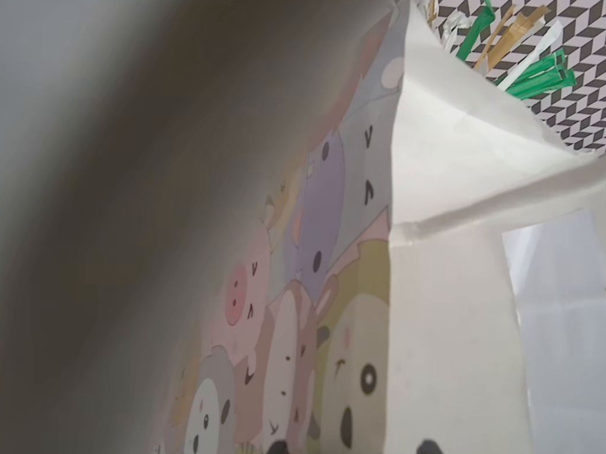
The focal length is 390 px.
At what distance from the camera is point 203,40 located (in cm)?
40.4

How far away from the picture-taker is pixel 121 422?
0.28m

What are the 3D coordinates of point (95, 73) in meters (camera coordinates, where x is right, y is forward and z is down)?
(-0.169, 0.343, -0.118)

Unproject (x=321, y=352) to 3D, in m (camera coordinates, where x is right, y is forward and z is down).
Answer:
(0.005, 0.100, 0.030)

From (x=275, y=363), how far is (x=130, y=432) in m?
0.21

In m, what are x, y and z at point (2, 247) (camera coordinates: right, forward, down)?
(-0.198, 0.280, 0.013)

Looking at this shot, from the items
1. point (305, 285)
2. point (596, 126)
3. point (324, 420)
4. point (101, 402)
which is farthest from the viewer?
point (596, 126)

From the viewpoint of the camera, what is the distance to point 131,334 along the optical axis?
0.30m

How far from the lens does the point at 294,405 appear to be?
106 millimetres

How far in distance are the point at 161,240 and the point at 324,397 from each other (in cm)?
26.8

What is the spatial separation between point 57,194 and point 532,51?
400 mm

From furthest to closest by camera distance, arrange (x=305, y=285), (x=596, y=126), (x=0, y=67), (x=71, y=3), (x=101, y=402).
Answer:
(x=596, y=126), (x=71, y=3), (x=0, y=67), (x=101, y=402), (x=305, y=285)

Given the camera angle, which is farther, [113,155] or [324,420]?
[113,155]

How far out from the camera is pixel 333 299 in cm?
10.3

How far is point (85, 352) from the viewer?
285mm

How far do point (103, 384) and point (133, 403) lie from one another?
24 millimetres

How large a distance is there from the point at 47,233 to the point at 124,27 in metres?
0.19

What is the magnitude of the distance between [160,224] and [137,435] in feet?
0.48

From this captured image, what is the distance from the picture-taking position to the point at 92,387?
0.28m

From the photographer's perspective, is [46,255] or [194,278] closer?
[46,255]

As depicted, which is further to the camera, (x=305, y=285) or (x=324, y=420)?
(x=305, y=285)

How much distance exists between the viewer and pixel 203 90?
1.276 ft

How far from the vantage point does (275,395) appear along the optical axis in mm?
123
